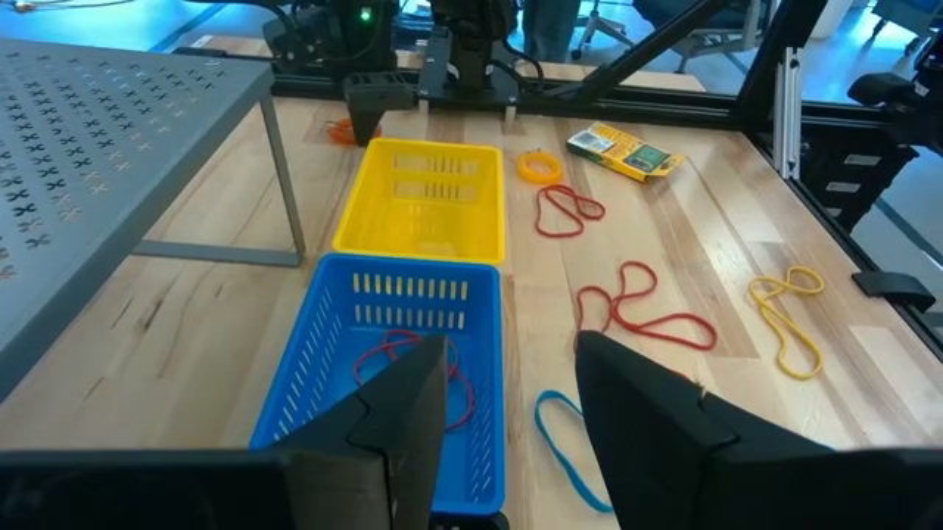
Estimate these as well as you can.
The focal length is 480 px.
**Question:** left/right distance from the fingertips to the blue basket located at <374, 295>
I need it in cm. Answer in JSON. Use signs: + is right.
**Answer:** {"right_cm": -7.7}

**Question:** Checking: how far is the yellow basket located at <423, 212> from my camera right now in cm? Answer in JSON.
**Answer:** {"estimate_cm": 43.6}

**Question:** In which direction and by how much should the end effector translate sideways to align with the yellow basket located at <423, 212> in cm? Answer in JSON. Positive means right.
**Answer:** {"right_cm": -5.8}

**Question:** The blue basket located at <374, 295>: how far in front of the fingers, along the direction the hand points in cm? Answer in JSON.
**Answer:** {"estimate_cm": 19.6}

